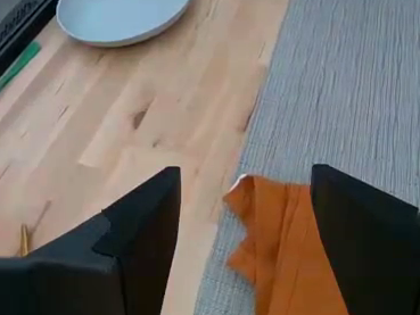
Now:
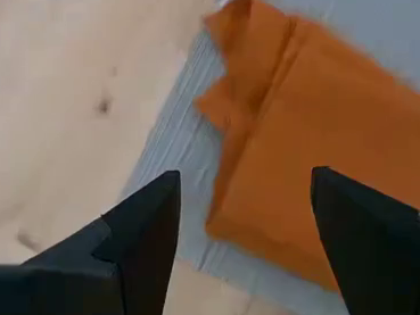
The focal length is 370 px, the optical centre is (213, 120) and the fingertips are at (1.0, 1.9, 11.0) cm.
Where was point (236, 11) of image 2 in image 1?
[246, 189]
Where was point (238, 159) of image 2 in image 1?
[269, 305]
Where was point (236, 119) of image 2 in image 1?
[260, 272]
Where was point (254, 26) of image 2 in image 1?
[260, 198]
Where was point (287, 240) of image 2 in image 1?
out of view
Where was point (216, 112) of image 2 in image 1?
[245, 267]
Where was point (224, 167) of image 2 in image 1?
[260, 314]
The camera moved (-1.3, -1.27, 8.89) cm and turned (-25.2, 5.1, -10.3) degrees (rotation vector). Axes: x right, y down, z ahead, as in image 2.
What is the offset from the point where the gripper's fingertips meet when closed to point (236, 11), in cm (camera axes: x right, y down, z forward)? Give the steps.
In image 1: (246, 189)
Lens distortion: small
Without the rotation = (246, 189) rotated by (25.2, -5.1, 10.3) degrees = (215, 26)
Shift in x = 215 - 236 = -21 px
Pixels from centre = 215 - 213 = 2 px
Depth = (focal length · move right - pixels from centre · move ahead) / shift = (370 · (-1.3) - 2 · 8.89) / (-21) = (-481 - 17.78) / (-21) = -498.78 / (-21) = 23.8 cm
Right of the camera = (x - centre x) · depth / focal length = (236 - 213) · 23.8 / 370 = 1.5 cm
Down from the camera = (y - centre y) · depth / focal length = (11 - 120) · 23.8 / 370 = -7.0 cm
Offset = (right, down, depth) - fingertips = (1.5, -7.0, 23.8) - (1.0, 1.9, 11.0) = (0.5, -8.9, 12.8) cm
Between the fingers? no
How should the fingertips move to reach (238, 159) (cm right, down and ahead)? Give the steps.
In image 1: (269, 305)
Lens distortion: small
Without the rotation = (269, 305) rotated by (25.2, -5.1, 10.3) degrees = (215, 132)
Shift in y = 132 - 159 = -27 px
Pixels from centre = 132 - 120 = 12 px
Depth = (focal length · move down - pixels from centre · move ahead) / shift = (370 · (-1.27) - 12 · 8.89) / (-27) = (-469.9 - 106.68) / (-27) = -576.58 / (-27) = 21.4 cm
Right of the camera = (x - centre x) · depth / focal length = (238 - 213) · 21.4 / 370 = 1.4 cm
Down from the camera = (y - centre y) · depth / focal length = (159 - 120) · 21.4 / 370 = 2.3 cm
Offset = (right, down, depth) - fingertips = (1.4, 2.3, 21.4) - (1.0, 1.9, 11.0) = (0.4, 0.4, 10.4) cm
Between the fingers? no
